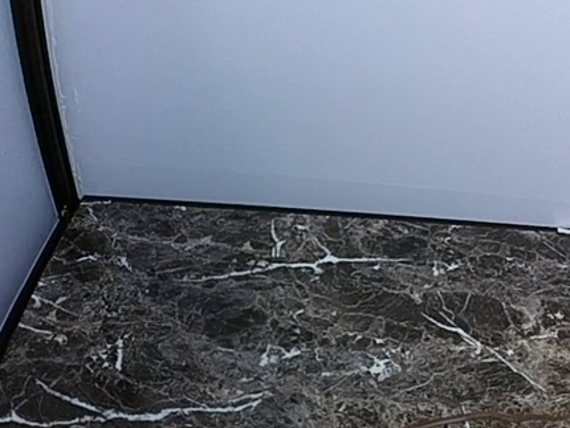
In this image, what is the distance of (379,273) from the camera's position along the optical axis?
545 mm

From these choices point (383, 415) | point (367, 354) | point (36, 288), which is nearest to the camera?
point (383, 415)

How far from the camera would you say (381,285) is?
531 mm

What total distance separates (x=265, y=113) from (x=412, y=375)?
1.182 feet

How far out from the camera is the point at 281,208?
0.641 metres

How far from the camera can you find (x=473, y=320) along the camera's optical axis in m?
0.494

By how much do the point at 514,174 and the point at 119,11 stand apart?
1.918 ft

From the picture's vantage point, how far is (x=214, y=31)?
0.506m

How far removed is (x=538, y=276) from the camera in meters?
0.556

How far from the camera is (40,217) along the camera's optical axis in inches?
23.44

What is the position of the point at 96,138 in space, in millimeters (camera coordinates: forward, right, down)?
(598, -265, -107)

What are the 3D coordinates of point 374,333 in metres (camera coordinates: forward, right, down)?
(0.474, 0.097, 0.128)

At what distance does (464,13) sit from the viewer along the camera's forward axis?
18.94 inches

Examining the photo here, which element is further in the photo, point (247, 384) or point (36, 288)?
point (36, 288)

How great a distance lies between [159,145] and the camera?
60.4cm

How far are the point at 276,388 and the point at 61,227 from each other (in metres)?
0.410

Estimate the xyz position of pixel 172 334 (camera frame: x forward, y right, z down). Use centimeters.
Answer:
(45.5, -11.7, 12.6)

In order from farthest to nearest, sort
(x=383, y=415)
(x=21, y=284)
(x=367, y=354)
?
(x=21, y=284) → (x=367, y=354) → (x=383, y=415)

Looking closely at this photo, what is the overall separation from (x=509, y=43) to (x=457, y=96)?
9.9 cm

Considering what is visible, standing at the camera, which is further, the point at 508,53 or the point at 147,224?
the point at 147,224

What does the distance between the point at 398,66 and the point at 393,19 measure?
0.203 ft

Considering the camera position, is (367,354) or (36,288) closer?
(367,354)

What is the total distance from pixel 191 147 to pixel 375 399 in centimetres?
39.7
